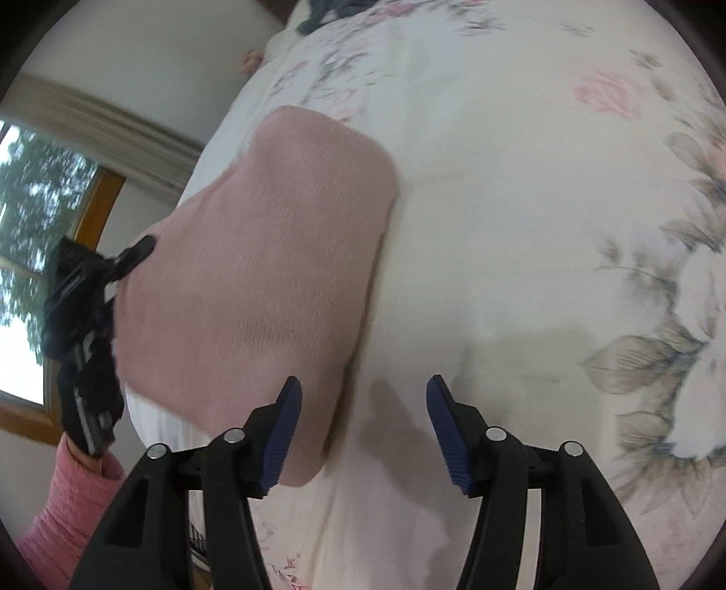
Q: What's the length of the vector from the spot at <373, 384> to the spot at <419, 451> (centimeters)?
A: Approximately 5.6 cm
Q: Let me know the depth of the spot at <270, 480>. Give it in centimeters.
A: Approximately 6.7 cm
Q: For this image, is the camera closer to the spot at <322, 255> or not, when compared with the spot at <527, 326>? Return a boolean.
A: False
Q: How far does the camera sit from the spot at <566, 326> (centimeters)?
A: Approximately 11.8 cm
